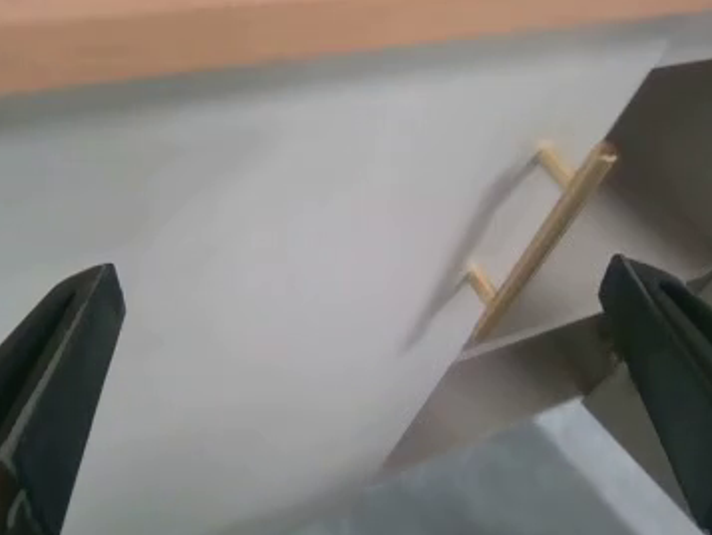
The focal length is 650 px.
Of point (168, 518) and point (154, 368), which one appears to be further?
point (168, 518)

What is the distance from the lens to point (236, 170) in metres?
0.209

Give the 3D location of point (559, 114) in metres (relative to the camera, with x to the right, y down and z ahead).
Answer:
(0.085, -0.064, 0.287)

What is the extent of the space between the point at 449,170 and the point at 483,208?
0.050 metres

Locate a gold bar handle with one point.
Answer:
[555,226]

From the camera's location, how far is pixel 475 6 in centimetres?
17.5

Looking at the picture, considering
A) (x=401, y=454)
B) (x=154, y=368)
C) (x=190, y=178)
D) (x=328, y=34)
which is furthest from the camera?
(x=401, y=454)

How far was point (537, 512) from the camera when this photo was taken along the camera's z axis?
0.968 m

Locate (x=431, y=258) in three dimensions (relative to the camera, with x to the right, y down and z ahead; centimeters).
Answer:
(3.7, -0.4, 33.1)

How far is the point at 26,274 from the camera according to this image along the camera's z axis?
0.191 metres

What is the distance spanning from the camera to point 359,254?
0.952ft

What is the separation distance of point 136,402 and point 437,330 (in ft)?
0.649

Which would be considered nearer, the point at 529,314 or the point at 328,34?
the point at 328,34

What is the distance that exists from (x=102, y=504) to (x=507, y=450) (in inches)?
30.13

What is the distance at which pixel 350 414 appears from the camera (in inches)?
17.96

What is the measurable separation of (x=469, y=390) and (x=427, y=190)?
26.39 inches

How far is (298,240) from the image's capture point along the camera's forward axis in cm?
25.7

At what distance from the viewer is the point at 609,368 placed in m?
0.879
